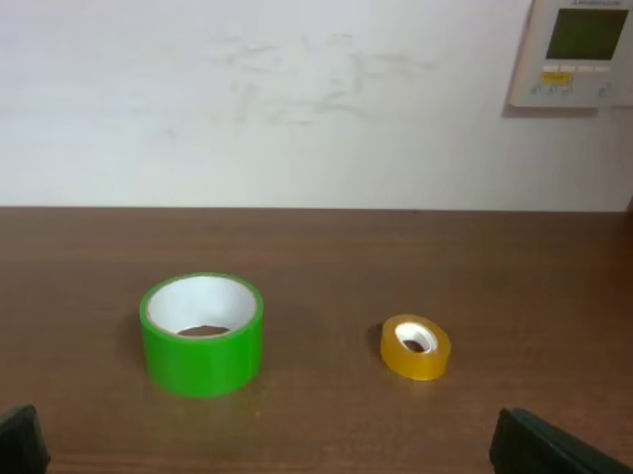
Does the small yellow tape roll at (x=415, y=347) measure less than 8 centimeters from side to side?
yes
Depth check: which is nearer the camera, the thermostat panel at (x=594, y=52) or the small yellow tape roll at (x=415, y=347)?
the small yellow tape roll
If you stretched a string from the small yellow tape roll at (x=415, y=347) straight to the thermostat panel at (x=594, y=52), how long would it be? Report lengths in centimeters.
45.3 centimeters
